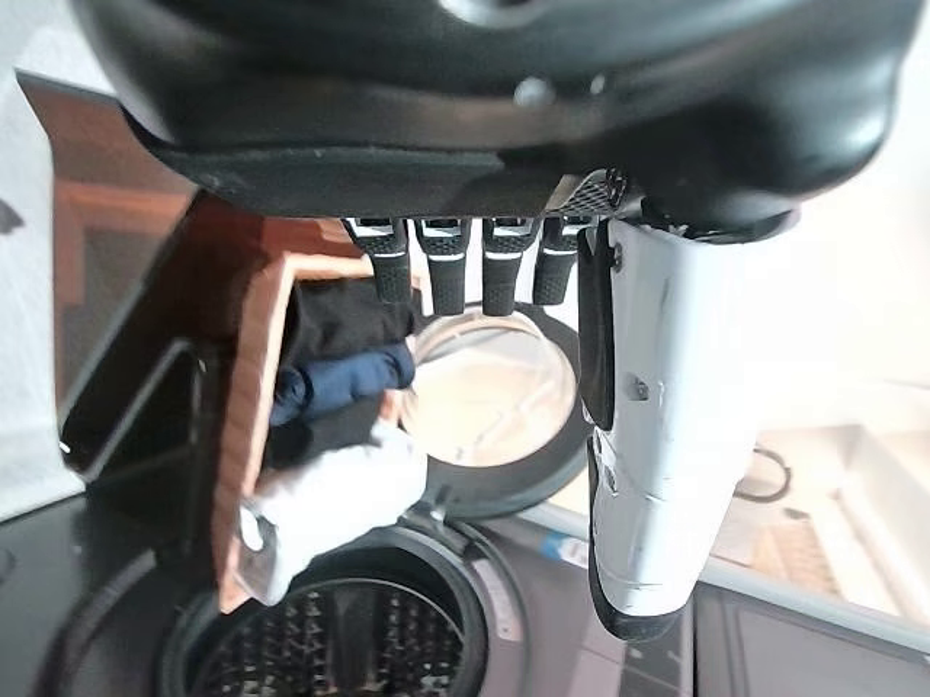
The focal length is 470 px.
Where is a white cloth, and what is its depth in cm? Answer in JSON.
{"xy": [308, 508], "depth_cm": 45.2}
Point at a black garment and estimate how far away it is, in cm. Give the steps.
Location: (337, 318)
Edges: (343, 279), (348, 354)
Apparent size = √((348 - 343)² + (354 - 279)²) = 75 px
True size ≈ 7.5 cm
Depth = focal length × true size / apparent size = 470 × 7.5 / 75 = 47.0 cm
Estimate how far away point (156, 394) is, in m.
0.464
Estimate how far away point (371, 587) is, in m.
0.621
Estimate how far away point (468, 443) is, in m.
0.693
